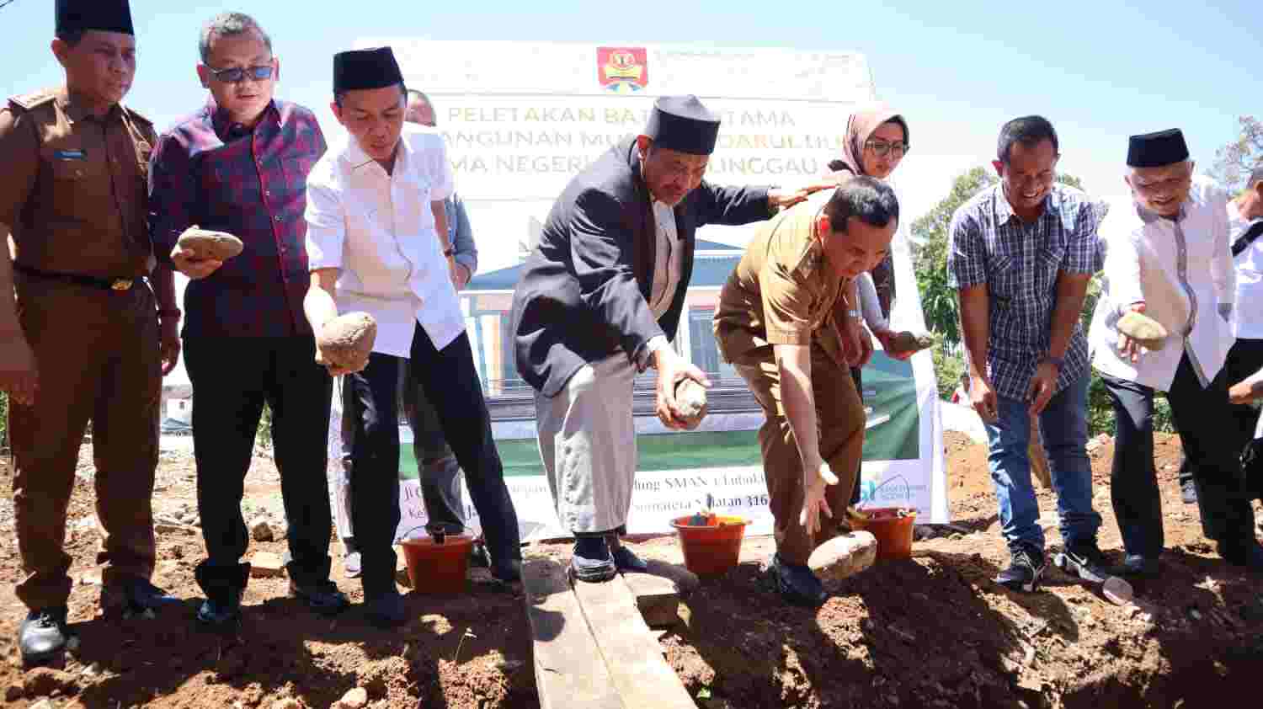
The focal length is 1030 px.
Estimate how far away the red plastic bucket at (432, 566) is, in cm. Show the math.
Opposite edges: (400, 544), (473, 544)
Actual size: about 25.2 cm
Apparent size = 473 - 400 = 73 px
Distance from the camera = focal length * actual size / apparent size = 1030 * 25.2 / 73 = 355.6 cm
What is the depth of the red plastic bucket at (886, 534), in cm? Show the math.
Opposite edges: (850, 519), (915, 519)
Actual size: about 25.7 cm
Apparent size = 915 - 850 = 65 px
Distance from the camera = focal length * actual size / apparent size = 1030 * 25.7 / 65 = 407.2 cm
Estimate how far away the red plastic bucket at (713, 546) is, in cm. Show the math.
Opposite edges: (672, 525), (746, 525)
Actual size: about 27.2 cm
Apparent size = 746 - 672 = 74 px
Distance from the camera = focal length * actual size / apparent size = 1030 * 27.2 / 74 = 378.6 cm
